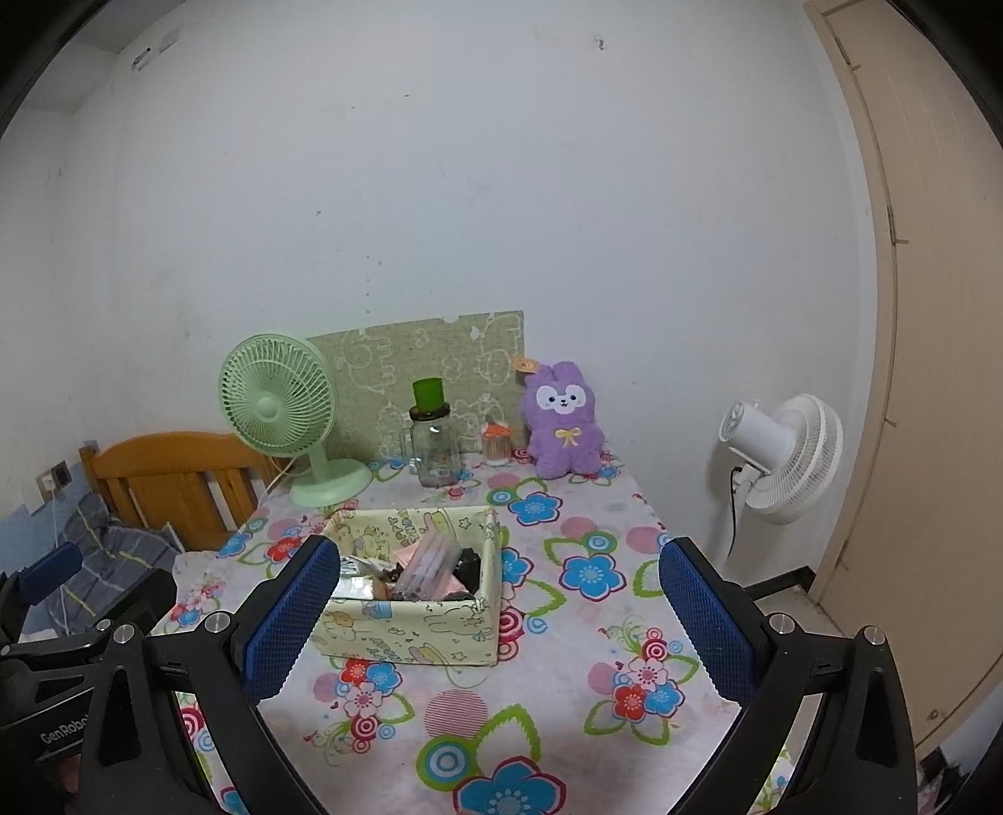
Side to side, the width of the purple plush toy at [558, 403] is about 12 cm.
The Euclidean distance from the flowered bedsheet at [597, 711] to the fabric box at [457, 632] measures 15 cm.
